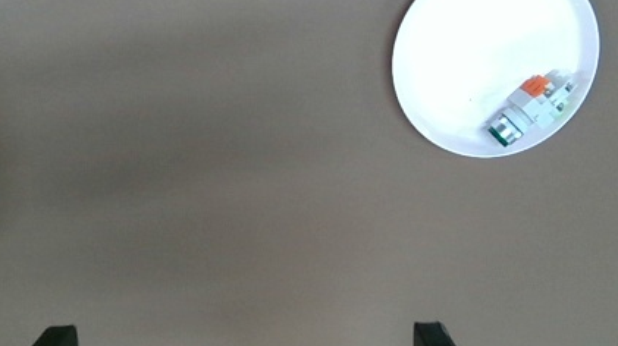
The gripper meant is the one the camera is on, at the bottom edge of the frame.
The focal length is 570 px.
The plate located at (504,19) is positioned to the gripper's right.
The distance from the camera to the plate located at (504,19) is 50.9 cm.
